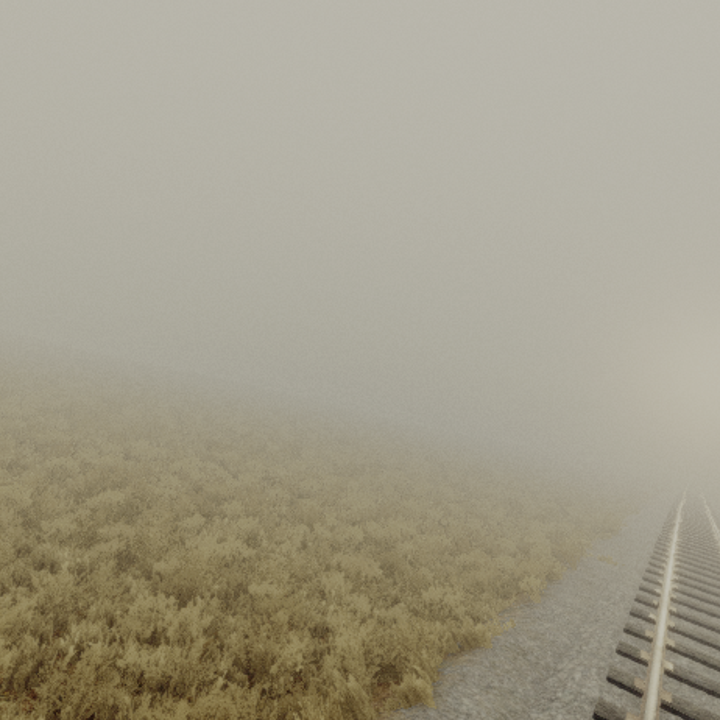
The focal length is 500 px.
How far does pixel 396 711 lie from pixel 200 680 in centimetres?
200

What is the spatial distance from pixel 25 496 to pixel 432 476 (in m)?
16.3

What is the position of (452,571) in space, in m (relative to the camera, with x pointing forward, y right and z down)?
(9.86, 1.83, 4.19)

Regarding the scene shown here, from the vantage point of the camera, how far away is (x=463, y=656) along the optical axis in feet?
21.1

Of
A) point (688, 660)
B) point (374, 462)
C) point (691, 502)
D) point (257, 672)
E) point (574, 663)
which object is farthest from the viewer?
point (691, 502)

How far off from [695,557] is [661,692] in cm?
1259

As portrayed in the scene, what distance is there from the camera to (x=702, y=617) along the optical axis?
377 inches

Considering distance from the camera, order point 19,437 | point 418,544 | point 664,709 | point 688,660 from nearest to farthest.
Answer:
point 664,709
point 688,660
point 418,544
point 19,437

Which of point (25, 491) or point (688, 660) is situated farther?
point (25, 491)

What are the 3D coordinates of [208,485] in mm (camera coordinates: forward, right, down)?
(10869, -3294, 2752)

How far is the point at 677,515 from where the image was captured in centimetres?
2708

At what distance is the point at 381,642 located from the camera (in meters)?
6.04

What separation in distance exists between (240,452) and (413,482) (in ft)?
22.4

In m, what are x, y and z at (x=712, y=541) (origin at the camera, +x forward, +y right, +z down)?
(20.21, 14.30, 7.41)

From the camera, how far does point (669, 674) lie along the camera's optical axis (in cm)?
660

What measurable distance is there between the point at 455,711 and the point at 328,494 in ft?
27.1

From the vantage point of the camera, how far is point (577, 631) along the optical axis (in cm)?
780

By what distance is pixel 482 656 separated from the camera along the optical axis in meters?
6.30

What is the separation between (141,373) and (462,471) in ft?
90.4

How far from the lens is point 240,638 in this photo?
5.61 metres

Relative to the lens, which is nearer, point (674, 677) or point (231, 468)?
point (674, 677)

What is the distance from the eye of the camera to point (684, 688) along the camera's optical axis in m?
6.38

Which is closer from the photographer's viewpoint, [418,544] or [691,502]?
[418,544]
